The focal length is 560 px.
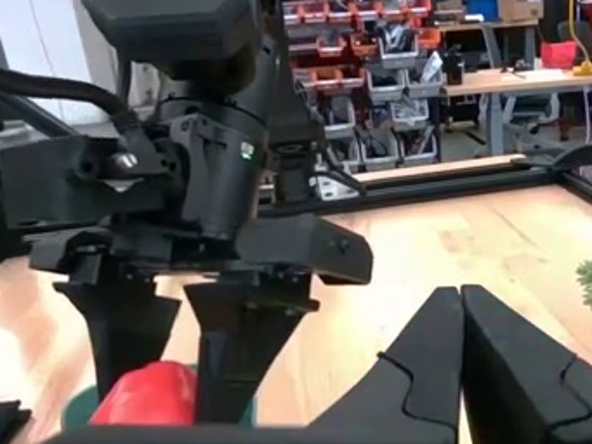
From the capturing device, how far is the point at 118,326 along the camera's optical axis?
0.949ft

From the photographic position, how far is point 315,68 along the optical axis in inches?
87.20

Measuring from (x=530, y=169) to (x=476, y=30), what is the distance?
118.12 inches

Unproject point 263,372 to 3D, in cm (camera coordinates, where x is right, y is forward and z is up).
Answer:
(-1.3, 25.1, -6.5)

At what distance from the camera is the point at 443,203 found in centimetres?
70.7

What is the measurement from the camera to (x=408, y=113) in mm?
2195

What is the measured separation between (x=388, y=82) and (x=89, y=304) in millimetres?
2041

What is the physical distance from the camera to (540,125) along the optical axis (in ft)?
11.47

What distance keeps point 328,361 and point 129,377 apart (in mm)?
187

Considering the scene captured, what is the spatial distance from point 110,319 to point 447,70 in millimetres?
2290

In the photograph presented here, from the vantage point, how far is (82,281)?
28.4 cm

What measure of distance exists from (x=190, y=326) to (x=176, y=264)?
25.5 cm

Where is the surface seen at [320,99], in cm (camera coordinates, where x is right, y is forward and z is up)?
(10.4, 226.3, 49.1)

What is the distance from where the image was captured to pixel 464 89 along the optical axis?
2.24 meters

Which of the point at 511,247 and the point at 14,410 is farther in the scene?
the point at 511,247

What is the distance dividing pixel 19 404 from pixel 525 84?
225.5cm

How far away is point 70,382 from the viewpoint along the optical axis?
0.46 m

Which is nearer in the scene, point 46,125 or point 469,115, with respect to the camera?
point 46,125

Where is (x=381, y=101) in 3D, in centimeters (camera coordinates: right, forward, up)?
(33.4, 216.3, 47.1)

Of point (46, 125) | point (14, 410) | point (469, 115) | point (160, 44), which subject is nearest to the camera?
point (160, 44)

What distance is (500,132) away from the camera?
275.9cm

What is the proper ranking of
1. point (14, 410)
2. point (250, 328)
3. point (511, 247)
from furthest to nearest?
point (511, 247)
point (14, 410)
point (250, 328)

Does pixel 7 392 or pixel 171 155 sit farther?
pixel 7 392
